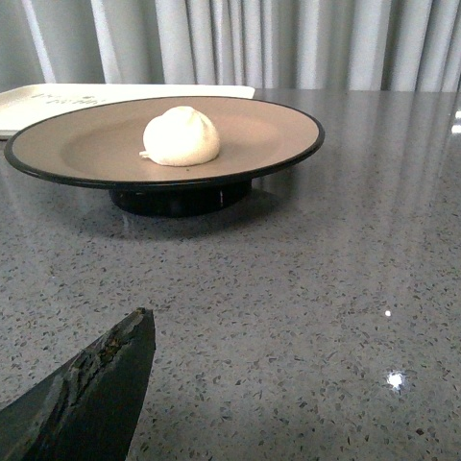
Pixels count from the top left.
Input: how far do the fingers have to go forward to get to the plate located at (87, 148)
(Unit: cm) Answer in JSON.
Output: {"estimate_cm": 21.3}
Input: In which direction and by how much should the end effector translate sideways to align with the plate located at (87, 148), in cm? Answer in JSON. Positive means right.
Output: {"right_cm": -15.0}
